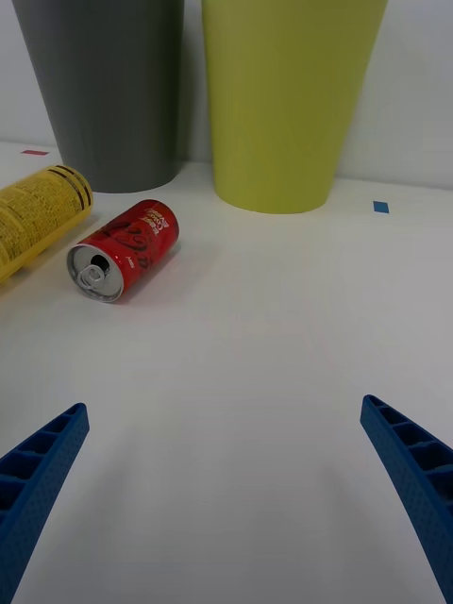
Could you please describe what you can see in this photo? A red can with an opened top lies on its side on a smooth white surface, next to a yellow cylindrical object that is partly out of view. Behind them stand a dark grey bin-like container and a yellow-green one, against a pale wall. Two blue gripper fingers reach in from the lower corners.
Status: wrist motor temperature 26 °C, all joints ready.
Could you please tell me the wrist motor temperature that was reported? The reported wrist motor temperature is 26 °C.
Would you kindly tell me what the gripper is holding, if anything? Nothing; it's empty.
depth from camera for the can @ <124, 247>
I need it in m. Approx. 0.290 meters
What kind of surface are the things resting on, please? A smooth white surface.
